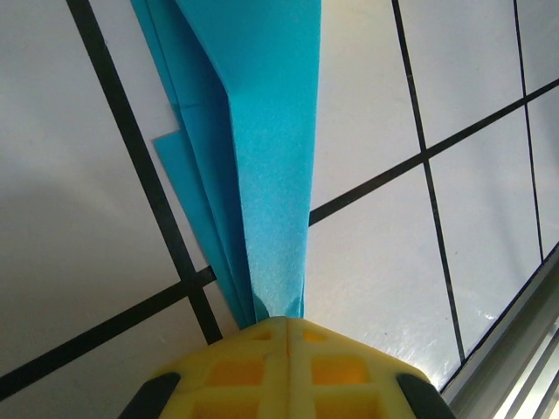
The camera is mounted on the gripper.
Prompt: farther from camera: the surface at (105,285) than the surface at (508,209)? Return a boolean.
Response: False

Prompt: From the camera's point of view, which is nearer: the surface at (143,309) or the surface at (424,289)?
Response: surface at (143,309)

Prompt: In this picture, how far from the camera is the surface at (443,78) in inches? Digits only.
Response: 5.4

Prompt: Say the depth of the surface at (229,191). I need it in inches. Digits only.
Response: 3.3

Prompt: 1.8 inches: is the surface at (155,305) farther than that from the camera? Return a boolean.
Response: True

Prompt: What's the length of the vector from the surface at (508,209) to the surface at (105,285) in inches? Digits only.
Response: 7.5

